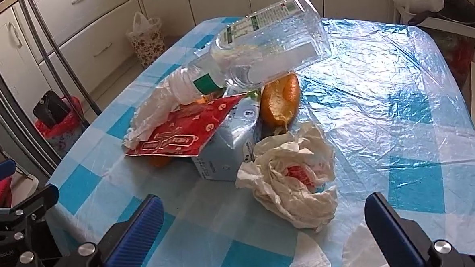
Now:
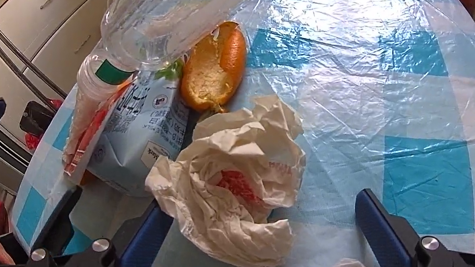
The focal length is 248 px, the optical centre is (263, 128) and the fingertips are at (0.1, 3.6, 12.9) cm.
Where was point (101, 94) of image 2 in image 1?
[188, 98]
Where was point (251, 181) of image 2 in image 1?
[306, 171]
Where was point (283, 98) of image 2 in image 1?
[326, 127]
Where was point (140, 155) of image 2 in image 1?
[241, 145]
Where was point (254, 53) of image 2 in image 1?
[303, 94]
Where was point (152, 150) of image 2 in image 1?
[248, 145]
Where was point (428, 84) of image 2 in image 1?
[419, 128]
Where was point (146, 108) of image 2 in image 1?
[238, 116]
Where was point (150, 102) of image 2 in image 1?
[241, 113]
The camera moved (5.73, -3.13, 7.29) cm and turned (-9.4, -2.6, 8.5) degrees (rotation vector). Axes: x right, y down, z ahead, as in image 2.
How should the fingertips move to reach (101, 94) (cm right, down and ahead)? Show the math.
Same point in image 1: (188, 98)
Lens distortion: too large to triangulate
Depth ≈ 16.4 cm
Right of the camera ≈ -12.8 cm
Down from the camera ≈ -2.7 cm
Offset = (right, down, depth) − fingertips = (-12.8, -2.7, 16.4) − (0.1, 3.6, 12.9) = (-12.9, -6.3, 3.5) cm
Between the fingers? no
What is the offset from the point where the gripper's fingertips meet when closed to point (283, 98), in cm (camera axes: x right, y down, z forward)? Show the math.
Same point in image 1: (326, 127)
Lens distortion: small
With the camera's turn undone = (326, 127) rotated by (9.4, 2.6, -8.5) degrees = (335, 75)
Shift in x = 335 − 283 = 52 px
Pixels from centre = 335 − 263 = 72 px
Depth = (focal length × move right − pixels from centre × move ahead) / shift = (248 × 5.73 − 72 × 7.29) / 52 = (1421.04 − 524.88) / 52 = 896.16 / 52 = 17.2 cm
Right of the camera = (x − centre x) × depth / focal length = (283 − 263) × 17.2 / 248 = 1.4 cm
Down from the camera = (y − centre y) × depth / focal length = (98 − 128) × 17.2 / 248 = -2.1 cm
Offset = (right, down, depth) − fingertips = (1.4, -2.1, 17.2) − (0.1, 3.6, 12.9) = (1.3, -5.7, 4.3) cm
Between the fingers? no
